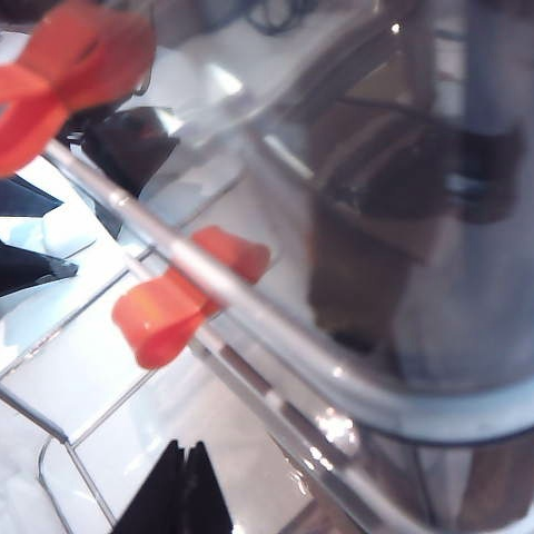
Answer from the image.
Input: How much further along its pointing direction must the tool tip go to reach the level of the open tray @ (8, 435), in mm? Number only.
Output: 47
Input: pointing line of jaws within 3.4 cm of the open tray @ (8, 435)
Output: No
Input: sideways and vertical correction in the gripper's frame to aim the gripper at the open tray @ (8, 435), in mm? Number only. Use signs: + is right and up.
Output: (-65, -51)
